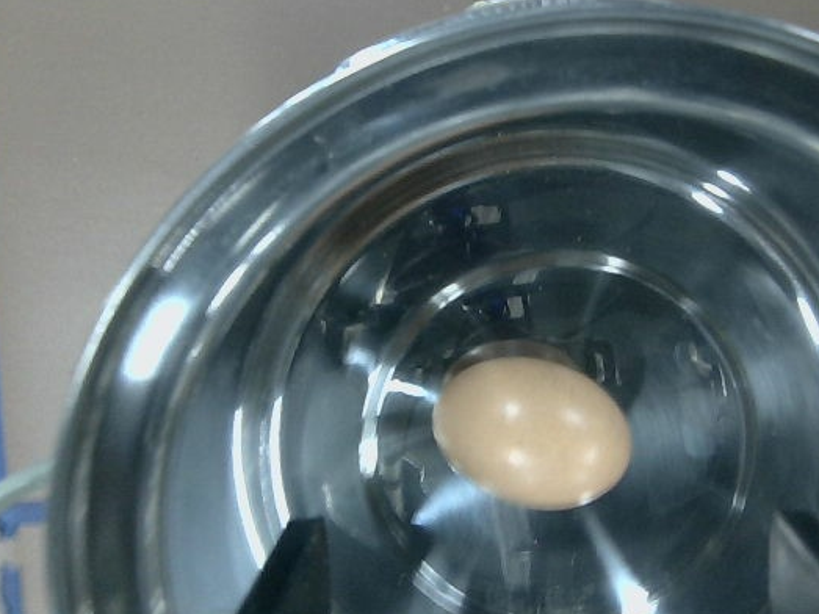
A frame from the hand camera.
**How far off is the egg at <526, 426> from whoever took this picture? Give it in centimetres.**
Approx. 21.2 cm

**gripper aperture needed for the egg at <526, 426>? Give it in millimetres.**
Approx. 43 mm

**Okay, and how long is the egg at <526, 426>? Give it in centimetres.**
Approx. 6.1 cm

